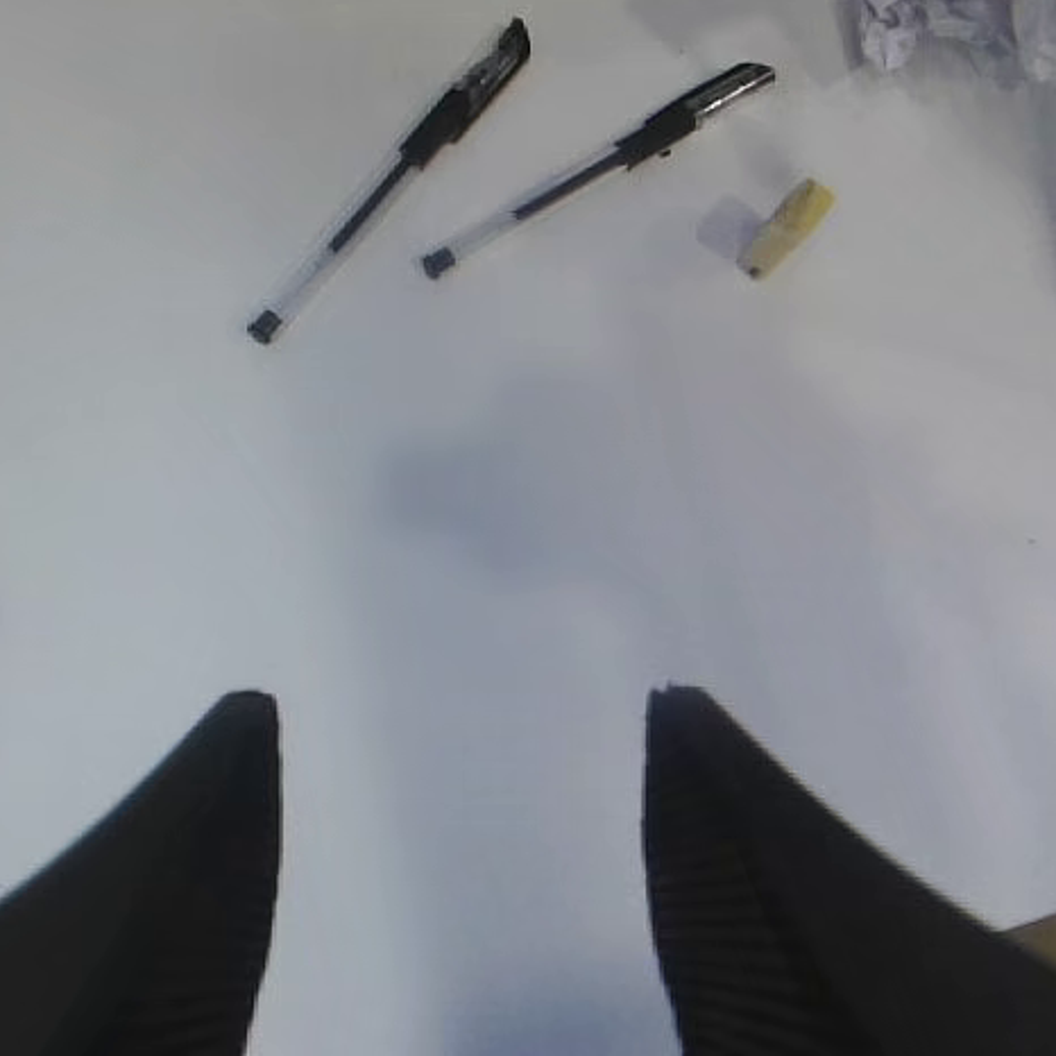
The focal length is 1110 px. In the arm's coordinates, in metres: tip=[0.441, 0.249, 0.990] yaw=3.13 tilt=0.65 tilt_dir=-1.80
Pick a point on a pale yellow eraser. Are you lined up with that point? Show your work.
Pale yellow eraser: at (803, 211)
Where the gripper would land if lowered straight down: (335, 769)
Gap right in the image: about 0.143 m
Gap up in the image: about 0.177 m
Image right, in the arm's axes = (cos(yaw), sin(yaw)) = (cos(3.13), sin(3.13)) = (-1.000, 0.012)
Image up, in the arm's axes = (-sin(yaw), cos(yaw)) = (-0.012, -1.000)
Move = gap right * image right + gap up * image up = 0.143 * (-1.000, 0.012) + 0.177 * (-0.012, -1.000) = (-0.145, -0.175) m
New position = tip + move = (0.441, 0.249) + (-0.145, -0.175) = (0.296, 0.074) m
Distance to move = sqrt((-0.145)^2 + (-0.175)^2) = 0.227 m
Lined up (within 0.02 m)? 0.227 >= 0.02, so no
